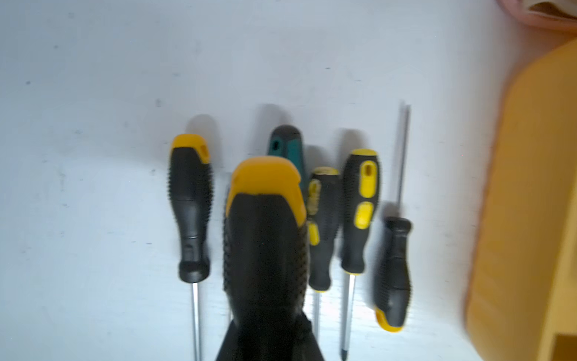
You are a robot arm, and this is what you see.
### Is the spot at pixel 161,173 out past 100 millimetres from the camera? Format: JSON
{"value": true}

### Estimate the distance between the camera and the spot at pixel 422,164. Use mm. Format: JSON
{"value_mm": 196}

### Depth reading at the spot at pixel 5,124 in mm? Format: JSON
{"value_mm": 168}

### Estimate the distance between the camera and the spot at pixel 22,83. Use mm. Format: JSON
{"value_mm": 167}

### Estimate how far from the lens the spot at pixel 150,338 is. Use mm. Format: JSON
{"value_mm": 189}

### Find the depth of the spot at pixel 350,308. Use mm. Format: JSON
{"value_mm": 192}

